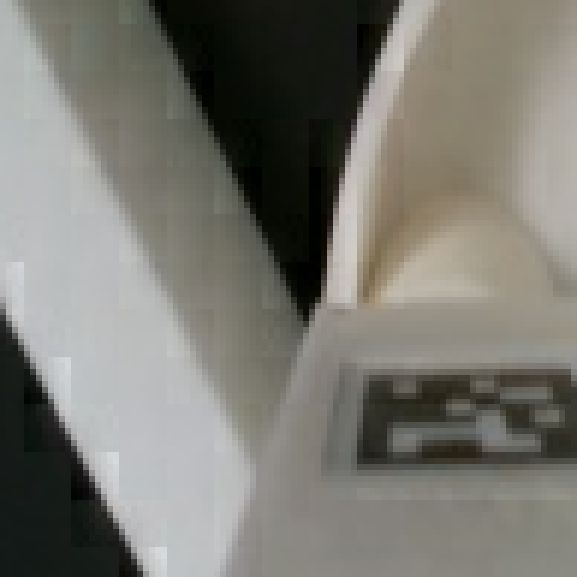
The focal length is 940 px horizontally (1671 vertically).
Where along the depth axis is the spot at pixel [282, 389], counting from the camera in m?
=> 0.146
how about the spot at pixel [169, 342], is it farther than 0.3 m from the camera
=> No.
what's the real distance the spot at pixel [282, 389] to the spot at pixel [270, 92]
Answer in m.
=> 0.028
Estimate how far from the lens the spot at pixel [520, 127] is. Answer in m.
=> 0.134
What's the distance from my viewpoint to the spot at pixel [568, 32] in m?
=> 0.129
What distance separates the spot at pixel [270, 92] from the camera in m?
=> 0.155
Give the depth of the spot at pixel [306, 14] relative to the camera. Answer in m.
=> 0.151
